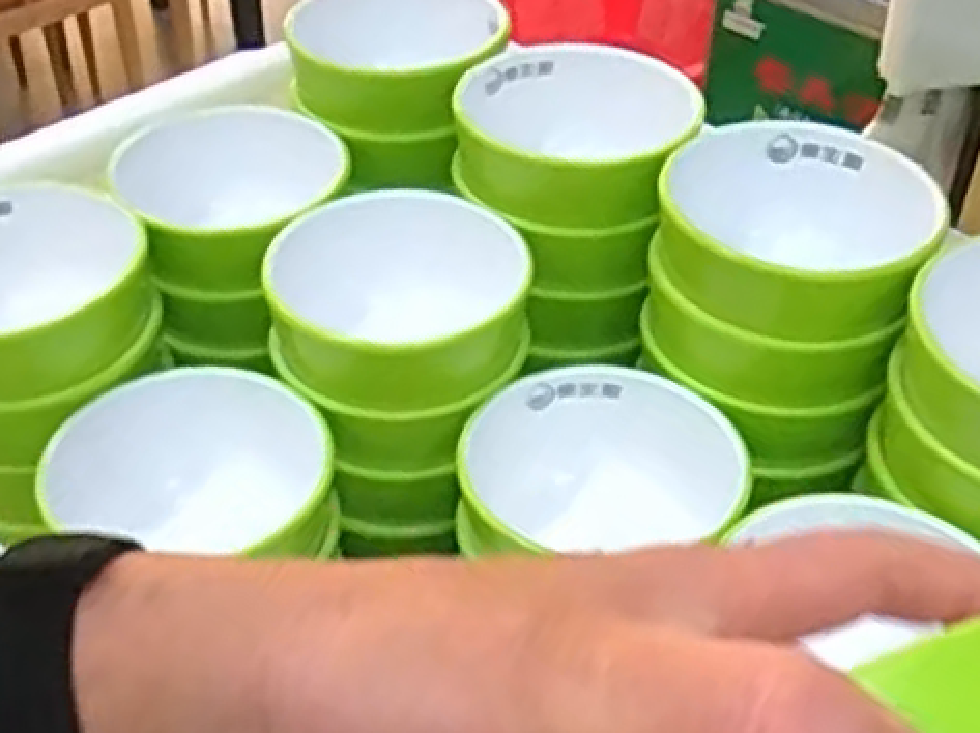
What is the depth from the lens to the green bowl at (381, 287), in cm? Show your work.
Opposite edges: (262, 287), (531, 287)
Actual size across the view ~ 11.2 cm
Apparent size = 531 - 262 = 269 px
Focal length ~ 1270 px
Distance = focal length * actual size / apparent size = 1270 * 11.2 / 269 = 52.9 cm
